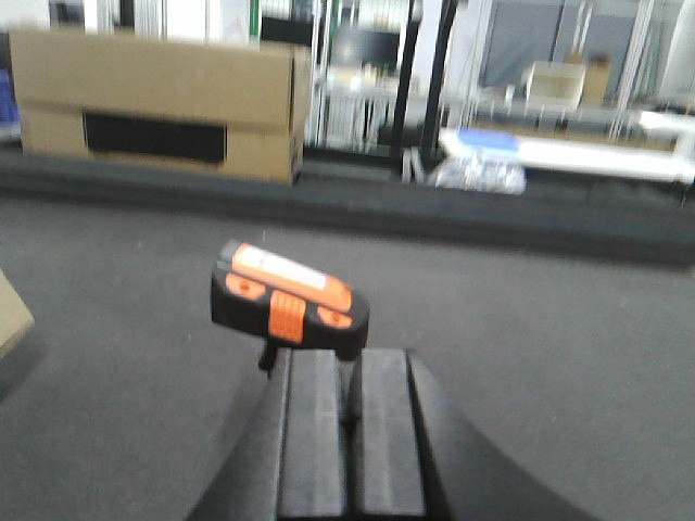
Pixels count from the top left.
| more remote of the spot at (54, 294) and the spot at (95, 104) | the spot at (95, 104) |
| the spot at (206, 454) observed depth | 424 mm |
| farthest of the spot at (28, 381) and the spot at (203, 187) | the spot at (203, 187) |
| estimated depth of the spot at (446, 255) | 868 mm |
